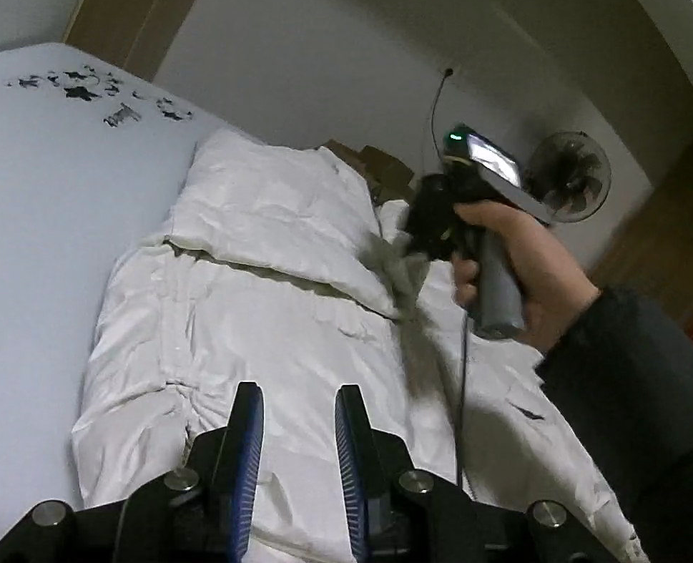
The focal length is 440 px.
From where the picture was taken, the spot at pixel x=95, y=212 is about 36 cm away.
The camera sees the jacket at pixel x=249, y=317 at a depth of 32 cm.
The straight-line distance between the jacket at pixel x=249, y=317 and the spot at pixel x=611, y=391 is 27 cm.
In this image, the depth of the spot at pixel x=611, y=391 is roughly 25 cm.
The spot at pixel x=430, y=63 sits 186 cm from the camera.
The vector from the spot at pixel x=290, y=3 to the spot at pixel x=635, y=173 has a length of 215 cm.
